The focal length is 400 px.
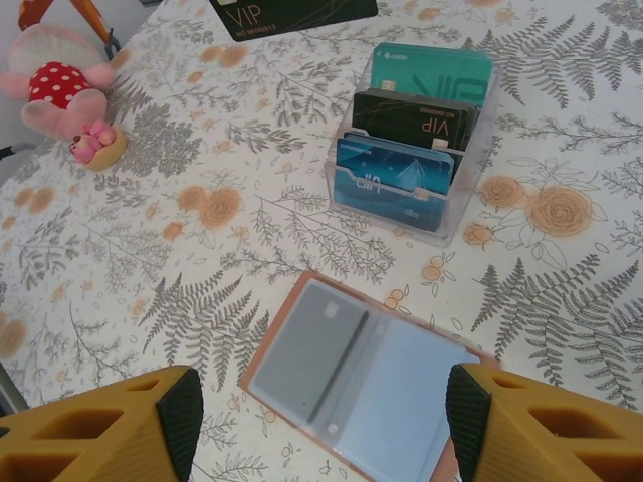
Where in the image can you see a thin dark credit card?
(292, 13)

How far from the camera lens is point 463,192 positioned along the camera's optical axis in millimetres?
286

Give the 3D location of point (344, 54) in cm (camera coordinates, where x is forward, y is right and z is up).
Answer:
(42.3, 2.3, 19.9)

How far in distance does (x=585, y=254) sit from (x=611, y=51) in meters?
0.180

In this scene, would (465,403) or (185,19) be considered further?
(185,19)

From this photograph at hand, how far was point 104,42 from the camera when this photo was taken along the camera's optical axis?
0.655 meters

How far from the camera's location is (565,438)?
0.060 meters

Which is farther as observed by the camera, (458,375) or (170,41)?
(170,41)

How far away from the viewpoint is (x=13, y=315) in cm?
43.1

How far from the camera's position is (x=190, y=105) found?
48.0 centimetres

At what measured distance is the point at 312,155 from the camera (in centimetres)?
37.9

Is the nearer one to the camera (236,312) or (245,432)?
(245,432)

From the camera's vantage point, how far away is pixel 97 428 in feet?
0.236

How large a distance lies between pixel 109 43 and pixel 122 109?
225mm

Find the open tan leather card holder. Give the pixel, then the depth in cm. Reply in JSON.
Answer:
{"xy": [402, 386], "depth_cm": 25.7}

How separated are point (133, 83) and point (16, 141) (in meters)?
0.232

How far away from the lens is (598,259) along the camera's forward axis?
0.844 ft

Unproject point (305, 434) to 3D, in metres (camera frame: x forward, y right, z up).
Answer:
(0.270, -0.011, -0.133)

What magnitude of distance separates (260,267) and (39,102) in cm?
36.8
